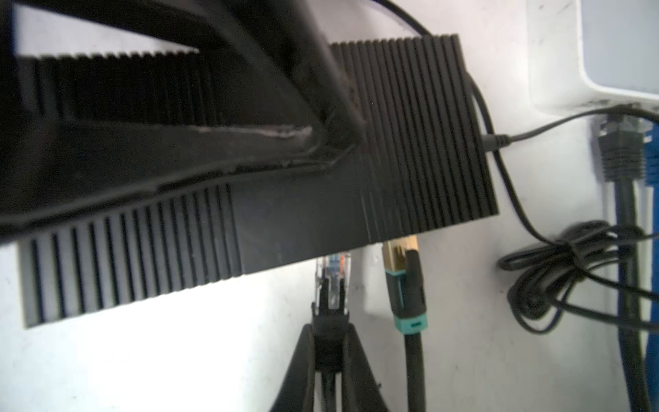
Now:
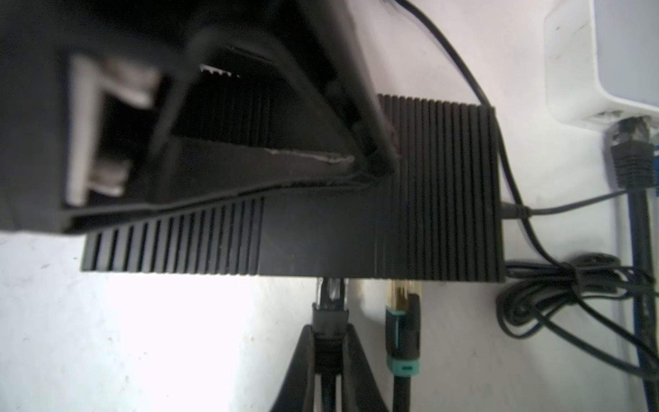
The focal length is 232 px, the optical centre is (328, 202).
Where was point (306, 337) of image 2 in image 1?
on the gripper
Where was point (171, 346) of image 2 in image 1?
[142, 396]
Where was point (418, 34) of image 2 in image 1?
[387, 28]
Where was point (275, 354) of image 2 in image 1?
[253, 391]
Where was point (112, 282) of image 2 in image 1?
[70, 338]
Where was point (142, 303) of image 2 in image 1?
[106, 356]
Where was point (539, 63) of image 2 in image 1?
[521, 48]
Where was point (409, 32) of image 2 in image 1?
[377, 26]
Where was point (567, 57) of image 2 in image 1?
[551, 41]
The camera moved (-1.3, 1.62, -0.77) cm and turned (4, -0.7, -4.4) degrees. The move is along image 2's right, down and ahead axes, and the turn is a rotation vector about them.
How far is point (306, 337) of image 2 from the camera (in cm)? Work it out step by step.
In image 1: it moves with the camera, so can't triangulate
Estimated depth ≈ 8.3 cm
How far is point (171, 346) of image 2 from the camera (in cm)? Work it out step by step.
In image 1: (142, 396)
Lens distortion: small, but non-square pixels can throw off triangulation
Estimated depth ≈ 9.2 cm
